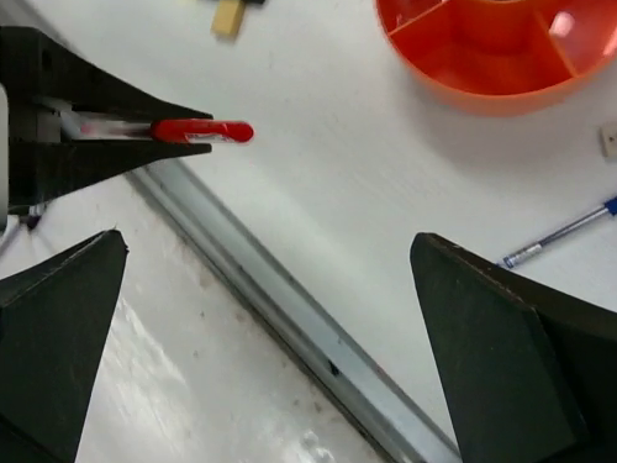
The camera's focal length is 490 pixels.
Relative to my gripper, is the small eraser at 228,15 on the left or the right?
Left
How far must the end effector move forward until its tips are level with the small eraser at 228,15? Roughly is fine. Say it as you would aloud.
Thirty-one centimetres
